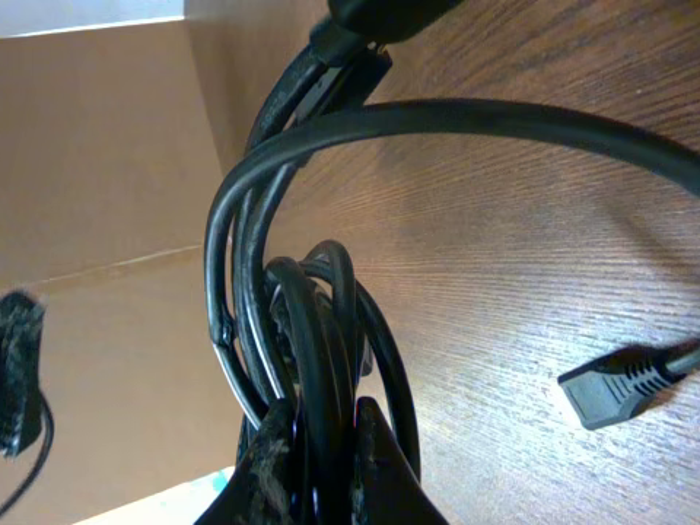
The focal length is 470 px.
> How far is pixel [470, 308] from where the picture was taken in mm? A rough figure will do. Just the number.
238
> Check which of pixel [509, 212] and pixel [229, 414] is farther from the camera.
pixel [229, 414]
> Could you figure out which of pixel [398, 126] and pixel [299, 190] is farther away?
pixel [299, 190]
